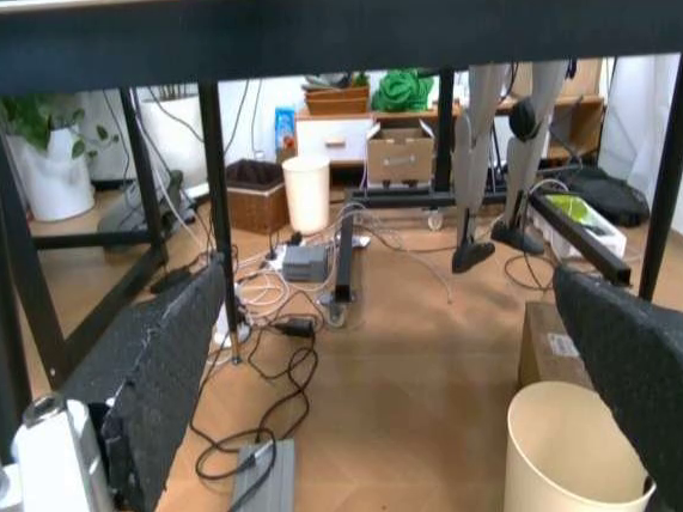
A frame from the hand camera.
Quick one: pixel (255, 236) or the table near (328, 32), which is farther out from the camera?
Pixel (255, 236)
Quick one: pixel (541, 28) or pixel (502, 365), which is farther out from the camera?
Pixel (502, 365)
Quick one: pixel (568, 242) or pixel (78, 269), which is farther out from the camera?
Pixel (78, 269)
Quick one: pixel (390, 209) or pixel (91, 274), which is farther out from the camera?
Pixel (390, 209)
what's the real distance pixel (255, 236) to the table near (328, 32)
184 centimeters
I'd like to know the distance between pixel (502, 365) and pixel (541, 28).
109 centimeters
